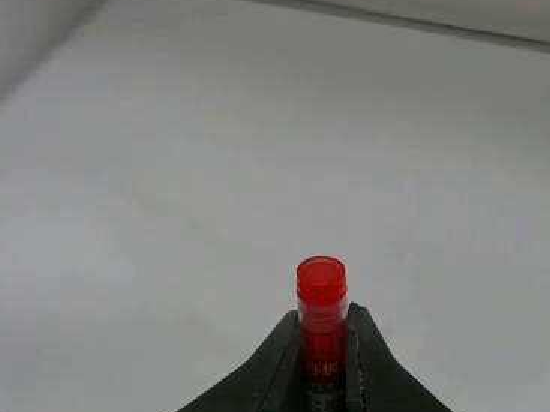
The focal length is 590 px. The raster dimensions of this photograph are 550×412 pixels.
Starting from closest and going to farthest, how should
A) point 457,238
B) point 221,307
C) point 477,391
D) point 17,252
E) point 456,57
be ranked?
point 477,391 → point 457,238 → point 221,307 → point 456,57 → point 17,252

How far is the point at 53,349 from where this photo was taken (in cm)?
54.0

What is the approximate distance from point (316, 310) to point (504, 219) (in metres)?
0.380

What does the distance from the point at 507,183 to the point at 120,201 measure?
0.380 metres

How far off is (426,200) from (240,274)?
0.564ft

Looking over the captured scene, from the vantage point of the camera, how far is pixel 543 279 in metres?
0.414

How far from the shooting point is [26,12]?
2.803 ft

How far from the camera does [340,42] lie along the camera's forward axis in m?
0.662

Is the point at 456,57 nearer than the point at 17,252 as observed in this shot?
Yes

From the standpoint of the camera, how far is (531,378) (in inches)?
14.79

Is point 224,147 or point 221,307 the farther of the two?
point 224,147

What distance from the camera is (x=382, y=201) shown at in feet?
1.674

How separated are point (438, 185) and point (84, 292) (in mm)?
337

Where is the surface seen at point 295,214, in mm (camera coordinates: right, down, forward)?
(20, 8, 535)

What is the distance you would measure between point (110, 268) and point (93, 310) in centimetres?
4.4

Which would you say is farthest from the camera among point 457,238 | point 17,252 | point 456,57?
point 17,252

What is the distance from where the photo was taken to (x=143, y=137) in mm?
679

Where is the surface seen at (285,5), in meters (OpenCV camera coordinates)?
(0.015, -0.246, 0.748)

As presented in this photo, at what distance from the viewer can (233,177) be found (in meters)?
0.591

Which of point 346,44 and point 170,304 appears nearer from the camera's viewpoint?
point 170,304

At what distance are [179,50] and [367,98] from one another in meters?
0.278

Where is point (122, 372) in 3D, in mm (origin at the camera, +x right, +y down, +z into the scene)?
(-125, 138, 499)

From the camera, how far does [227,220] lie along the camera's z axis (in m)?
0.559
